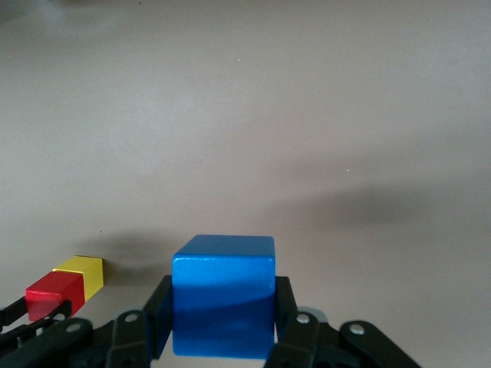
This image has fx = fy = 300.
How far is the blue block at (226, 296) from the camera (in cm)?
14.1
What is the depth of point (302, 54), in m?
0.392
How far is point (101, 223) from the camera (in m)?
0.465
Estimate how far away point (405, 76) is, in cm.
38.5
